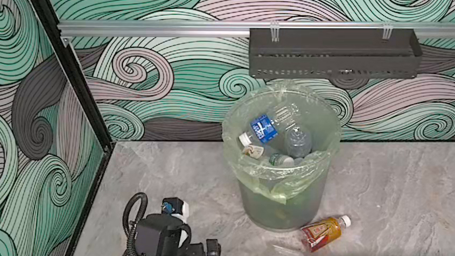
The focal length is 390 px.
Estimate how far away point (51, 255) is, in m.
0.984
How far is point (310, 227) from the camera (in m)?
0.970
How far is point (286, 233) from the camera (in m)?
1.026
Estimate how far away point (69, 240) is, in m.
1.065
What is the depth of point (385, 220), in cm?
105.4
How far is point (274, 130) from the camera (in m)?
0.938
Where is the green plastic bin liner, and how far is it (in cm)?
(320, 112), 94.4 cm
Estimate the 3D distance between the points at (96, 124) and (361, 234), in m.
0.845
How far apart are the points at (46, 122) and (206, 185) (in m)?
0.433
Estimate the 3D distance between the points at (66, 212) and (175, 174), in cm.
30.5
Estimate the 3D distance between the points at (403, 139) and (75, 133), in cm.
99.2
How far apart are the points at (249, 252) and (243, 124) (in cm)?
32.4
